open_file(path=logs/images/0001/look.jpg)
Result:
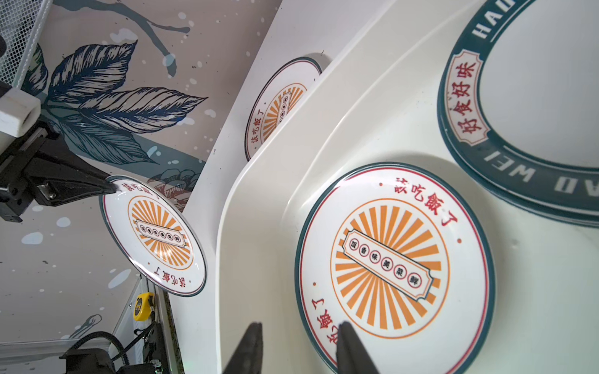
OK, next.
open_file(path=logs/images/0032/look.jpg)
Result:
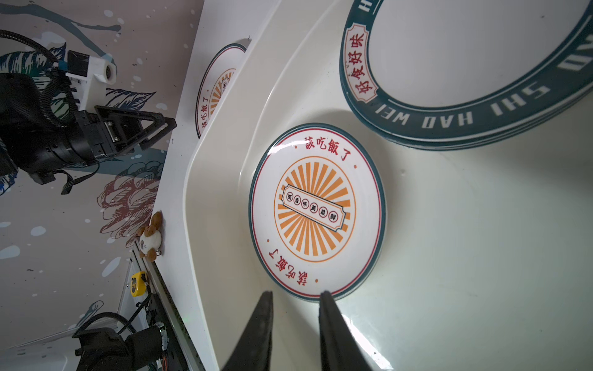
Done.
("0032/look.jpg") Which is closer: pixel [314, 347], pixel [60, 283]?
pixel [314, 347]
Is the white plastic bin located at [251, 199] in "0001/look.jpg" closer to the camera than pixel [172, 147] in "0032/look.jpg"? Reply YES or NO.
YES
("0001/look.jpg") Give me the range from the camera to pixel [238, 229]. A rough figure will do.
about 29 centimetres
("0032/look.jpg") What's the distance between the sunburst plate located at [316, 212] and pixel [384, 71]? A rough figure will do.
about 15 centimetres
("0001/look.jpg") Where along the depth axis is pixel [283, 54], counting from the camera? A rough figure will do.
about 49 centimetres
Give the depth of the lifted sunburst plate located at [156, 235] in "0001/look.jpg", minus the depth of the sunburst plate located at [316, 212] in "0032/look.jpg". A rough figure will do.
11 centimetres
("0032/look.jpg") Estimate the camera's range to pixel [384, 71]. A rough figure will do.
about 19 centimetres
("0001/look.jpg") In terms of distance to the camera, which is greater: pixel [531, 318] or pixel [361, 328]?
pixel [361, 328]
